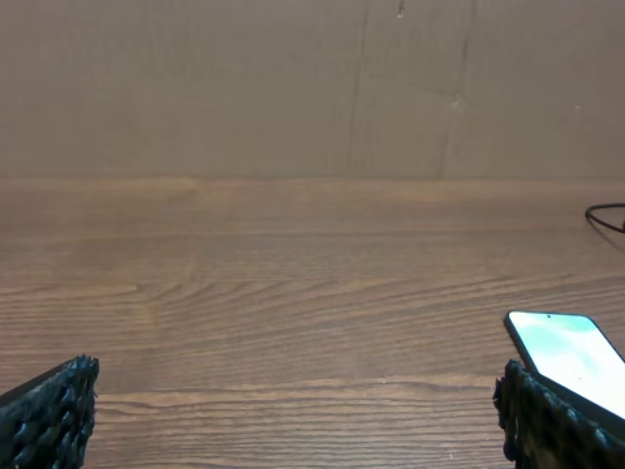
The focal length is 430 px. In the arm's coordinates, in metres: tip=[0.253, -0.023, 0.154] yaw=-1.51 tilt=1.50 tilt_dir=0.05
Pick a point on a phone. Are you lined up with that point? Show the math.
Phone: pixel (565, 347)
Where the gripper would land if lowered vertically: below the picture
Error right in the picture ≈ 0.220 m
Error up in the picture ≈ 0.179 m
Picture right, in the arm's axes = (cos(yaw), sin(yaw)) = (cos(-1.51), sin(-1.51)) = (0.061, -0.998)
Picture up, in the arm's axes = (-sin(yaw), cos(yaw)) = (0.998, 0.061)
Move = error right * picture right + error up * picture up = 0.220 * (0.061, -0.998) + 0.179 * (0.998, 0.061) = (0.192, -0.209) m
Goal = tip + move = (0.253, -0.023) + (0.192, -0.209) = (0.445, -0.232) m
Distance to move = sqrt(0.192^2 + (-0.209)^2) = 0.284 m
Lined up (within 0.02 m)? 0.284 >= 0.02, so no
